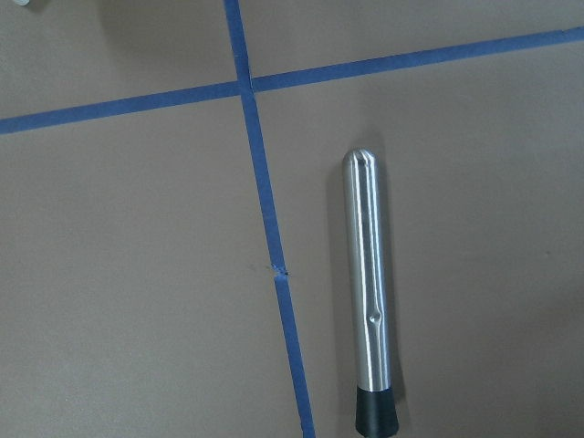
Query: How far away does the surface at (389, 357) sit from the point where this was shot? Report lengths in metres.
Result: The depth is 0.316 m.
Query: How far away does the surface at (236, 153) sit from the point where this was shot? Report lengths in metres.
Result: I'd say 0.302 m.
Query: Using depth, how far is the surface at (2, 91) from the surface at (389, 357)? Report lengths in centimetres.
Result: roughly 32.9 cm
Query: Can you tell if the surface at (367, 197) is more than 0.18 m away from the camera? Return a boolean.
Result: true
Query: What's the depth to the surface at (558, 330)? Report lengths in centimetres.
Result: 33.6 cm.
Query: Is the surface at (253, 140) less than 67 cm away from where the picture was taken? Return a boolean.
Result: true
